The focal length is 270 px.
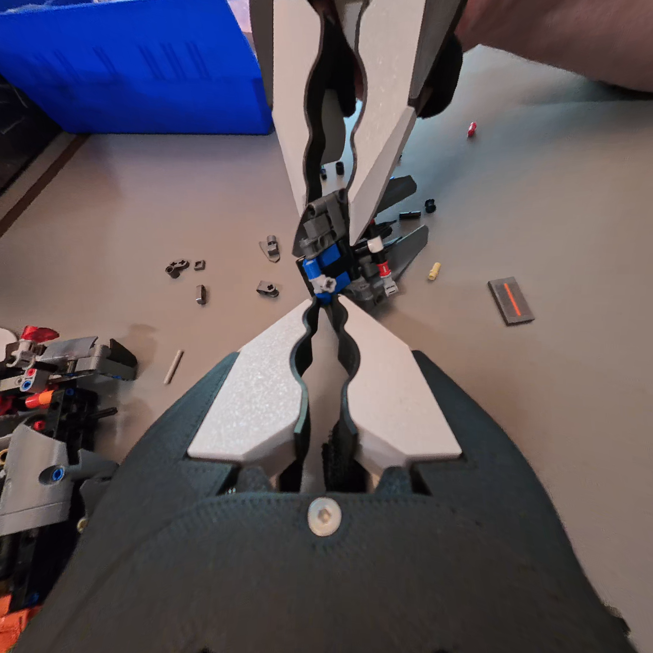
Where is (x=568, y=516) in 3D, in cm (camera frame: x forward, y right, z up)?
(13.0, 11.5, -9.0)

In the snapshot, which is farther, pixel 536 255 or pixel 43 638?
pixel 536 255

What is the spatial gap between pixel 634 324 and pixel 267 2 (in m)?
0.256

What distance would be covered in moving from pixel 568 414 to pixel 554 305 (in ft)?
0.218

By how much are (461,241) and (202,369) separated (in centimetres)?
20.5

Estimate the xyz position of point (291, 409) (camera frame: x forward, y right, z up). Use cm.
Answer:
(7.4, -0.9, -2.2)

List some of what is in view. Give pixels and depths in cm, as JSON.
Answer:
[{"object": "small subassembly", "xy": [328, 257], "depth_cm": 14.4}, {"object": "pale grey table", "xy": [106, 212], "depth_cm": 26.6}, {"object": "thin grey axle", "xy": [173, 367], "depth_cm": 18.6}, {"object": "blue bin", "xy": [141, 67], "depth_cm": 24.1}, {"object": "small tan pin", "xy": [434, 271], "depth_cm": 18.7}]

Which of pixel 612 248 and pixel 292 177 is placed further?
pixel 612 248

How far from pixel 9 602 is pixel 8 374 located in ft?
0.404

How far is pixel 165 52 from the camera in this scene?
0.742 feet

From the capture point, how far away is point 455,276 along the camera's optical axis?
0.622 ft

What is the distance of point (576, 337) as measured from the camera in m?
0.163

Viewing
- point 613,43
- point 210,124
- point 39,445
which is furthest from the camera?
point 210,124

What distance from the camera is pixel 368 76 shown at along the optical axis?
11.6cm

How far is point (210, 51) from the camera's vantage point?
0.219 meters

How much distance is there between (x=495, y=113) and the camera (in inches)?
9.89

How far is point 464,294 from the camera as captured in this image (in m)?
0.184

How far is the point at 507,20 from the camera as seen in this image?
0.174 m
